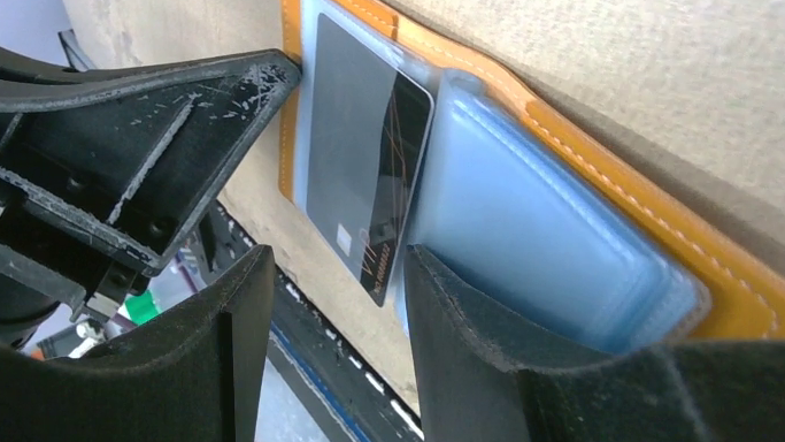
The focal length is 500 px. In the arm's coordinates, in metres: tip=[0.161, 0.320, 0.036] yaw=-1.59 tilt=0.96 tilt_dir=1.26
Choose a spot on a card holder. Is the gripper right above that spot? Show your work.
Card holder: at (762, 309)
Where the gripper would land: (385, 229)
Error right in the picture ≈ 0.087 m
Error up in the picture ≈ 0.041 m (measured in the arm's xy plane; from this camera angle, the point appears below the landing spot)
Picture right, in the arm's axes = (cos(yaw), sin(yaw)) = (cos(-1.59), sin(-1.59)) = (-0.019, -1.000)
Picture up, in the arm's axes = (-sin(yaw), cos(yaw)) = (1.000, -0.019)
Move = error right × picture right + error up × picture up = 0.087 × (-0.019, -1.000) + 0.041 × (1.000, -0.019) = (0.039, -0.088) m
Target = tip + move = (0.161, 0.320) + (0.039, -0.088) = (0.200, 0.232) m
Distance to move = √(0.039² + (-0.088)²) = 0.096 m
Lined up (within 0.02 m)? 0.096 ≥ 0.02, so no
